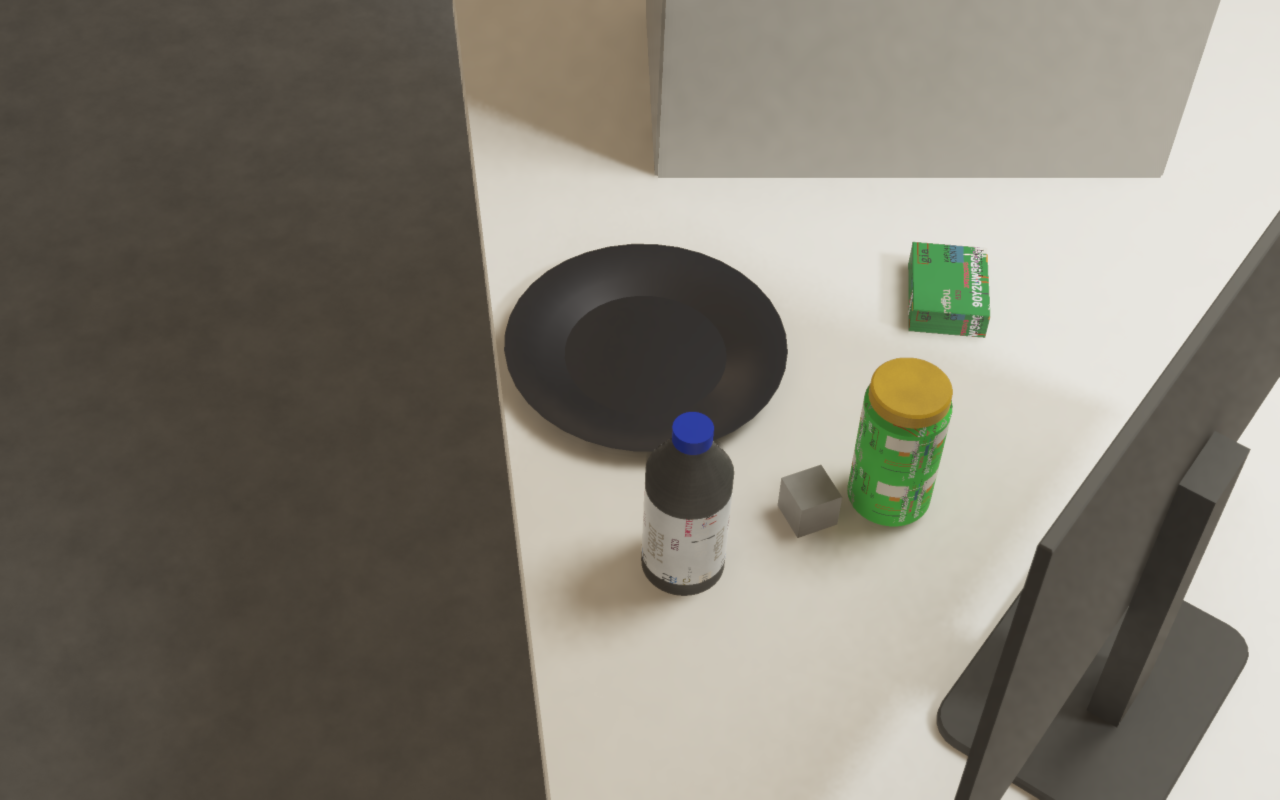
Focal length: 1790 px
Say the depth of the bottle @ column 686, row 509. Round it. 132 centimeters.
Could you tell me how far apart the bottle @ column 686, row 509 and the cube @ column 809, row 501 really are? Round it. 14 centimeters.
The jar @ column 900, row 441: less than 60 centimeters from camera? Nope.
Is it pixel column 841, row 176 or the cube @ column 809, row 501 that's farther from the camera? Pixel column 841, row 176.
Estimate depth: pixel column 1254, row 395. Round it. 128 centimeters.
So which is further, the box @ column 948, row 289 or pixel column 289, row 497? Pixel column 289, row 497.
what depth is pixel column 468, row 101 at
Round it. 178 centimeters.
